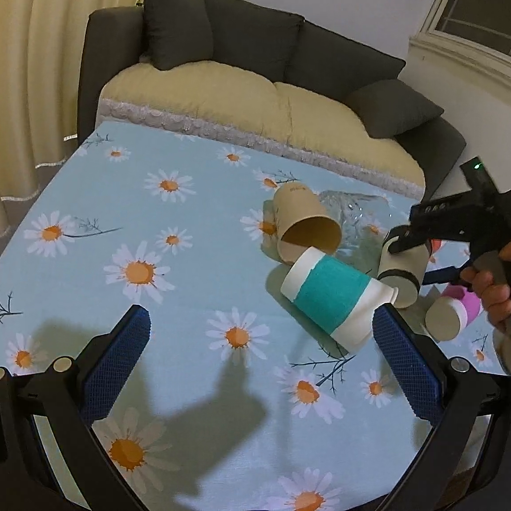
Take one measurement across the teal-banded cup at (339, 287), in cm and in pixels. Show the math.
True size ≈ 5.8 cm
Endpoints: (316, 323), (353, 268)
Size in pixels = √((353 − 316)² + (323 − 268)²) = 66 px
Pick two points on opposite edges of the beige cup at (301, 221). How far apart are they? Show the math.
True size ≈ 5.9 cm
Endpoints: (276, 224), (332, 218)
Size in pixels = √((332 − 276)² + (224 − 218)²) = 56 px
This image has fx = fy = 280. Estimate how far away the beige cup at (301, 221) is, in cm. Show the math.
Depth = focal length × true size / size in pixels = 280 × 5.9 / 56 = 29.5 cm
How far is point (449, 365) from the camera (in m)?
0.06
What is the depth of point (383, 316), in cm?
10.0
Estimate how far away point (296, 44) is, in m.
1.02
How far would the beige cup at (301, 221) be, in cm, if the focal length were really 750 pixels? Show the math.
Depth = focal length × true size / size in pixels = 750 × 5.9 / 56 = 79.0 cm
